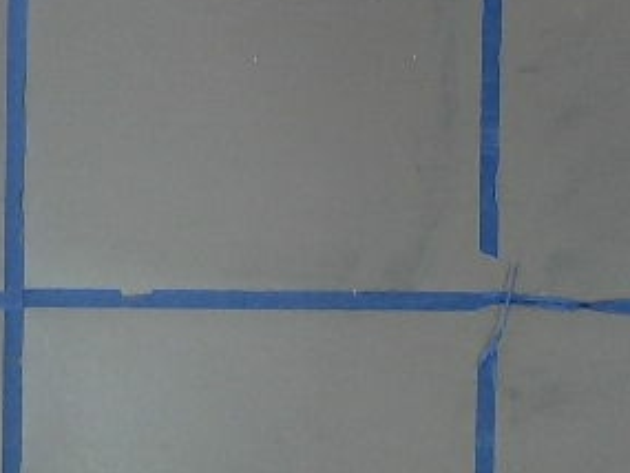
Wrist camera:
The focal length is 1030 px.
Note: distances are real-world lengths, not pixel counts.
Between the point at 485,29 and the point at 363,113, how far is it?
They're about 7.6 cm apart.
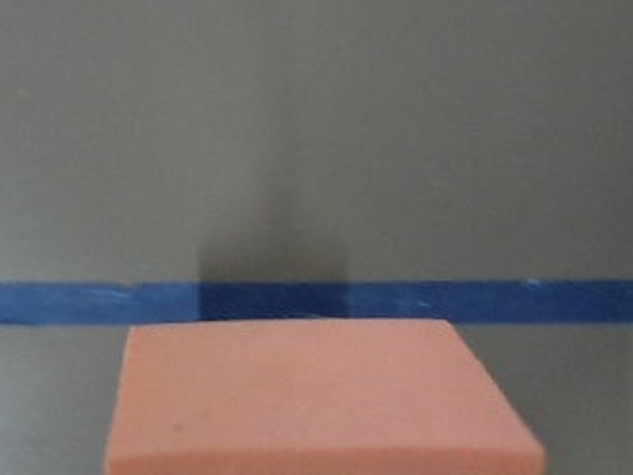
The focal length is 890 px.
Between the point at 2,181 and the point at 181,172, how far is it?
They're about 3.9 cm apart.
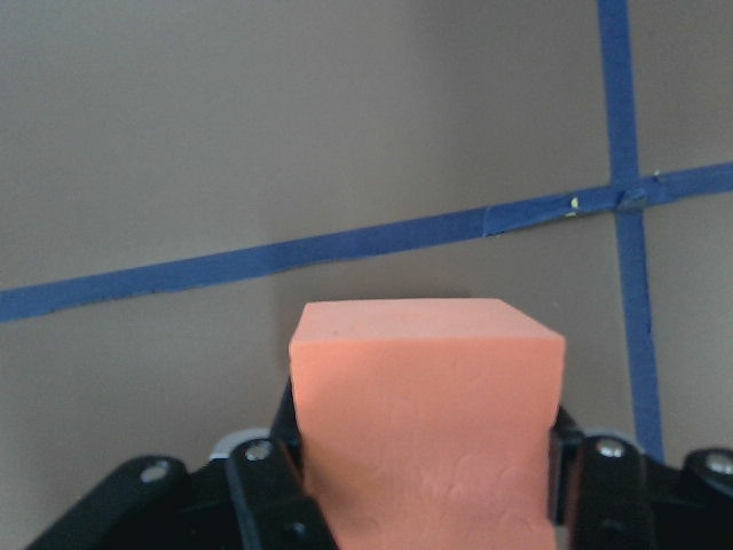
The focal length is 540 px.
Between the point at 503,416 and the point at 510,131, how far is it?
They're about 9.9 cm apart.
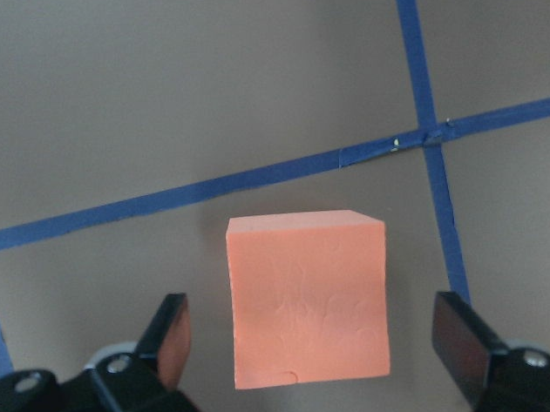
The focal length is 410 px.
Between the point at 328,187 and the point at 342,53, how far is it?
They're about 7.0 cm apart.
